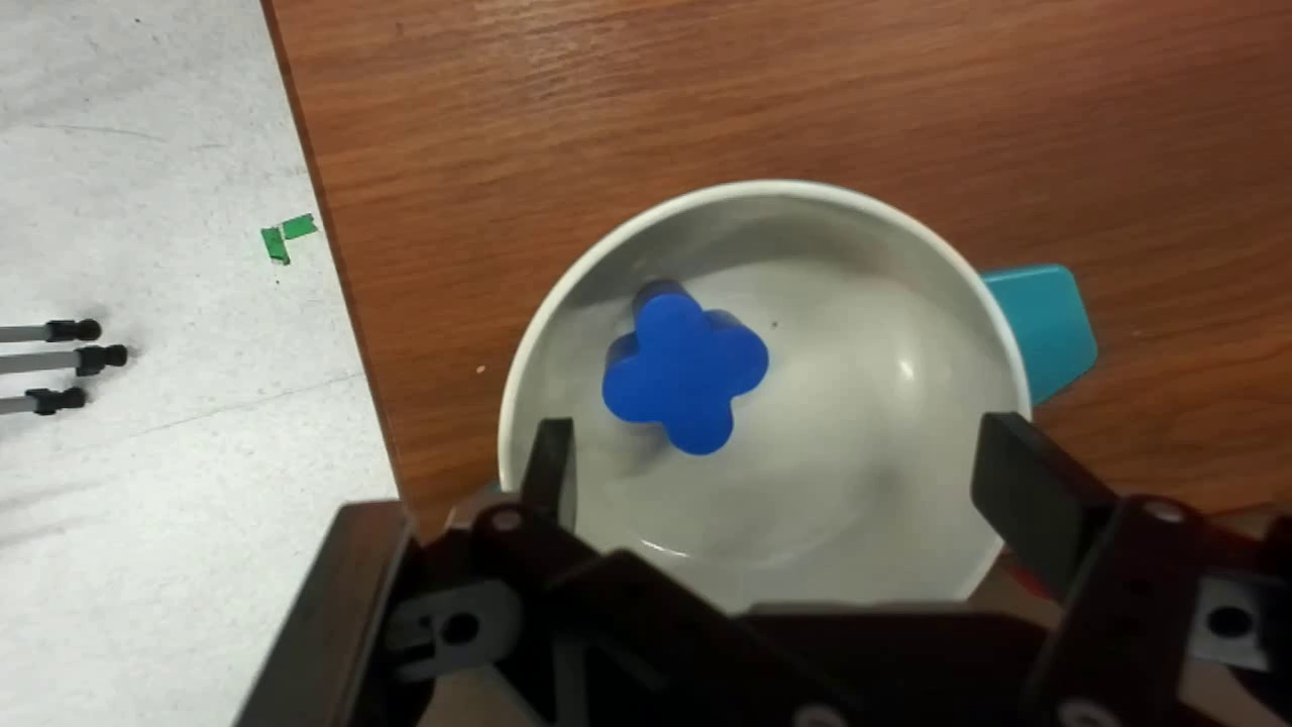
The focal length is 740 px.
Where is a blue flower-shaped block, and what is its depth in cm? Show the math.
Position in the image: (688, 361)
Endpoints: (651, 422), (715, 310)
Size in pixels = √((715 − 651)² + (422 − 310)²) = 129 px
Physical size ≈ 3.6 cm
Distance = focal length × physical size ÷ size in pixels = 740 × 3.6 ÷ 129 = 20.7 cm
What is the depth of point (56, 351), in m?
0.948
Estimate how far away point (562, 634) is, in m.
0.094
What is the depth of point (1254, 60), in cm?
23.0
